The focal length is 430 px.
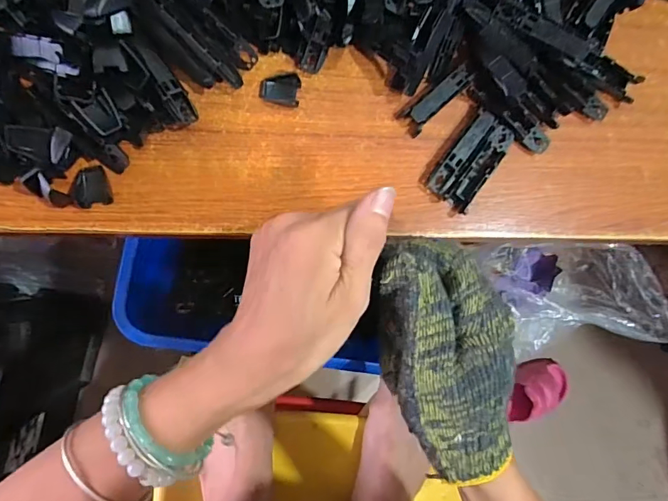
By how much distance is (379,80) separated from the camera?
0.939 ft

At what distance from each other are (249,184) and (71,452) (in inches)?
6.75

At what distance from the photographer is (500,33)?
27.2 centimetres

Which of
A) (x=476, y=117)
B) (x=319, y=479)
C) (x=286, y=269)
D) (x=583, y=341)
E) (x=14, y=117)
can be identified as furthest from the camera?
(x=583, y=341)

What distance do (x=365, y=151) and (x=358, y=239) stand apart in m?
0.10

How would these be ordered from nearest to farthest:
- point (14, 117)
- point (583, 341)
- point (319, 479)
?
point (14, 117) < point (319, 479) < point (583, 341)

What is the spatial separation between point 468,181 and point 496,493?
0.18 metres

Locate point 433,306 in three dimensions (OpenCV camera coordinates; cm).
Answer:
(4.8, 2.7, 20.8)

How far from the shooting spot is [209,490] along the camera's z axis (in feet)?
1.37

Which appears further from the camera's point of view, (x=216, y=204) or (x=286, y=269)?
(x=216, y=204)

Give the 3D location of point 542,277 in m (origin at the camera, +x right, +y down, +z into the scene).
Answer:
(0.400, 0.052, 0.832)

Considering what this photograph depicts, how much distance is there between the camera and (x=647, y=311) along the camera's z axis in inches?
28.23

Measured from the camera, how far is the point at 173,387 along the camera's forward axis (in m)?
0.22

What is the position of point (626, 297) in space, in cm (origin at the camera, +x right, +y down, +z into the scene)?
(49.3, 8.0, 73.2)

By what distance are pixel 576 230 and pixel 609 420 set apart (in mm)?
882

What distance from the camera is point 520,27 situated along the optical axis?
0.27m

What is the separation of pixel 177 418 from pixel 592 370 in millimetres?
986

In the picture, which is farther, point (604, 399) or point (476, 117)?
point (604, 399)

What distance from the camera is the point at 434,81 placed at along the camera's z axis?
0.28 metres

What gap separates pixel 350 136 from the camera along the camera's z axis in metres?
0.28

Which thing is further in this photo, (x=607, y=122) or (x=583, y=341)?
(x=583, y=341)

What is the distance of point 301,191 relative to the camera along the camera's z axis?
0.903 ft

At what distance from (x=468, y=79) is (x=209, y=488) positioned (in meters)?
0.42
